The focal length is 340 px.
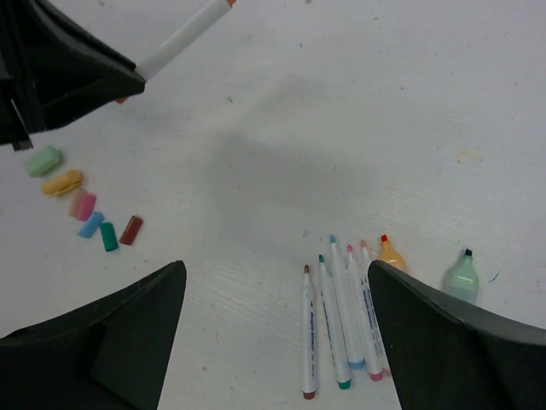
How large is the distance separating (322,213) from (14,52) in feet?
0.771

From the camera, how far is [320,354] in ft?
0.951

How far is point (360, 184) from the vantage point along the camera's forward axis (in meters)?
0.299

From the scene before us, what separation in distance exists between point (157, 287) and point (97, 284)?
0.985ft

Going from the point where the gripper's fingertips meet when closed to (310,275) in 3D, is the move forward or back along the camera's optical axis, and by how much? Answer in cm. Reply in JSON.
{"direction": "forward", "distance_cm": 15.2}

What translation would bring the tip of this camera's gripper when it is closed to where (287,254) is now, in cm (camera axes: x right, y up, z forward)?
(0.8, -2.3, 16.0)

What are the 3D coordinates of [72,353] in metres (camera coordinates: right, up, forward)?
(-0.042, -0.029, 0.067)

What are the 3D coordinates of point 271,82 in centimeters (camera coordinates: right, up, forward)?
(-0.8, 12.7, 33.4)

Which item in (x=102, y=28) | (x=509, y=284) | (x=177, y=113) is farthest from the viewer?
(x=102, y=28)

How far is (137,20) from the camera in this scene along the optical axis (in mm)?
388

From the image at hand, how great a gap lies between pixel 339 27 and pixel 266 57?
0.077 metres

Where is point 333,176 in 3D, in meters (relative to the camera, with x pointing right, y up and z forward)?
(0.049, 0.031, 0.307)

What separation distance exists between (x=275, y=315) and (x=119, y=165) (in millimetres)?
237

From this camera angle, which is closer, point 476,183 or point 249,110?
point 476,183

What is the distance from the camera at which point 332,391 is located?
28.5cm

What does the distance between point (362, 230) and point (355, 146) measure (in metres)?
0.076

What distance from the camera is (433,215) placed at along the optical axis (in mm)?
280

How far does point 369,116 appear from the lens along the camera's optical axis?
30.4 cm

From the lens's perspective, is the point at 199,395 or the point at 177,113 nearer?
the point at 199,395

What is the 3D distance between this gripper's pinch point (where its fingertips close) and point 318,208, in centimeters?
16.3

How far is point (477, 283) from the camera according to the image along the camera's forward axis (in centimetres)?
25.8

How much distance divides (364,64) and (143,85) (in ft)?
0.642

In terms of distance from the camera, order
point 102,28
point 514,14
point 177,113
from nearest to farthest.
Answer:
1. point 514,14
2. point 177,113
3. point 102,28

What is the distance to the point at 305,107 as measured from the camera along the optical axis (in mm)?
321

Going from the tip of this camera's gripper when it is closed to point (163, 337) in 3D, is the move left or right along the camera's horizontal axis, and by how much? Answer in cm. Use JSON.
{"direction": "left", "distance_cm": 4.0}

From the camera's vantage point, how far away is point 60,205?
38.8 cm
